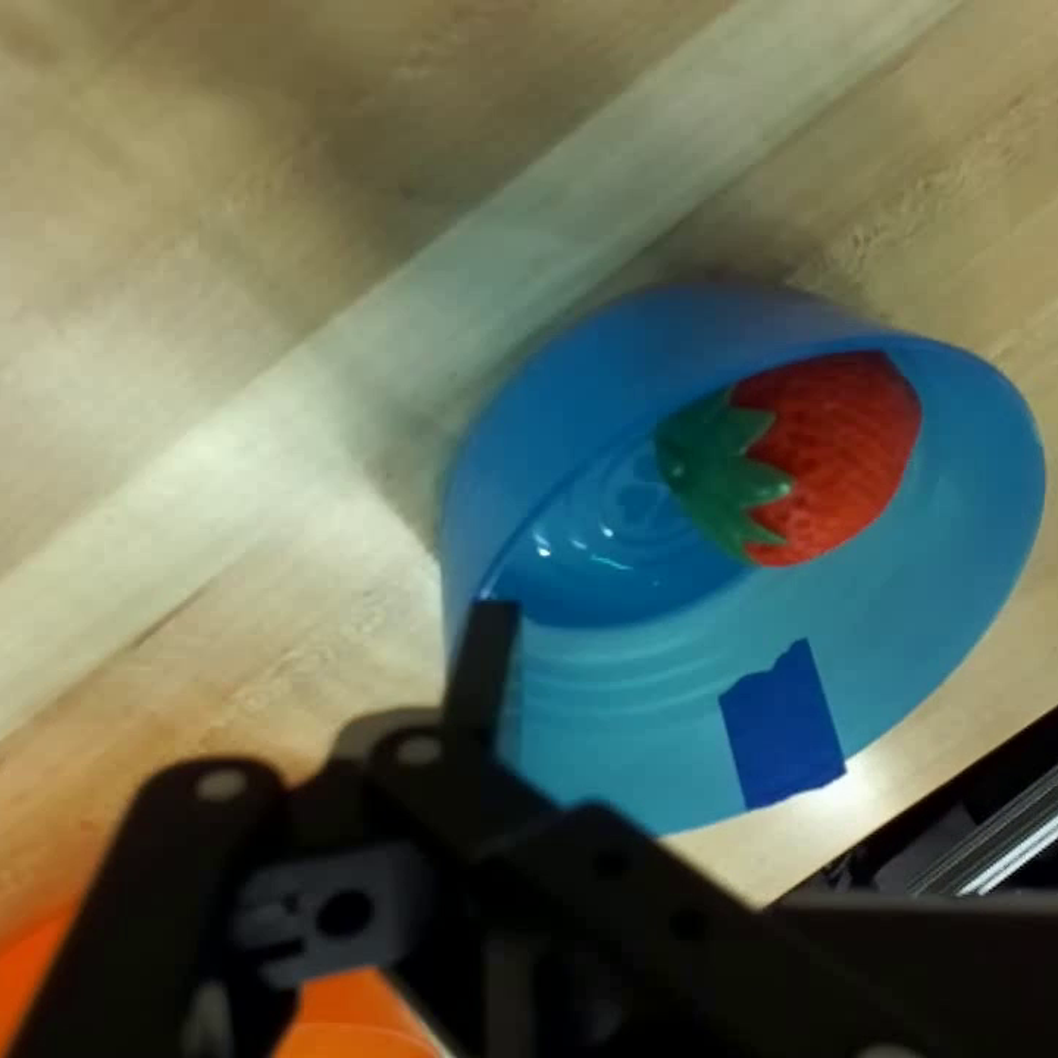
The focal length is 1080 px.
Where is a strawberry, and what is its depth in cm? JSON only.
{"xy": [781, 453], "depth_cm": 18.2}
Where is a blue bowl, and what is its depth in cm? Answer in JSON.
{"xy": [716, 673], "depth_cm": 25.3}
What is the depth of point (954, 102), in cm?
20.4
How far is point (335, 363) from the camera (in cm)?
18.5
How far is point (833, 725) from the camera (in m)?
0.243
